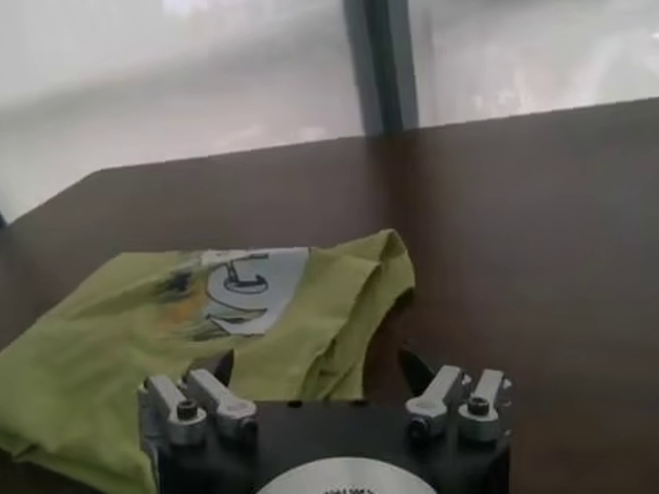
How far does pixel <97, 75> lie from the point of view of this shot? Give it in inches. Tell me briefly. The estimated depth of pixel <97, 75> from the camera is 35.4 inches.
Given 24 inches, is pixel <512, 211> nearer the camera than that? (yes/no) yes
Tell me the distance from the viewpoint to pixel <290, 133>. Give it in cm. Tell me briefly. The distance from the camera to pixel <290, 133> is 87.5 centimeters.
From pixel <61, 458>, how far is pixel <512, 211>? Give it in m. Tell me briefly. The actual distance between pixel <61, 458> and pixel <512, 211> is close to 0.366 meters.
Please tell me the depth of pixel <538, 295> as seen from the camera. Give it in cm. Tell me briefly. Pixel <538, 295> has a depth from the camera of 28.8 centimeters.
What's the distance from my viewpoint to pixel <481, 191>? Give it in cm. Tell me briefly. From the viewpoint of this photo, pixel <481, 191> is 41.0 centimeters away.
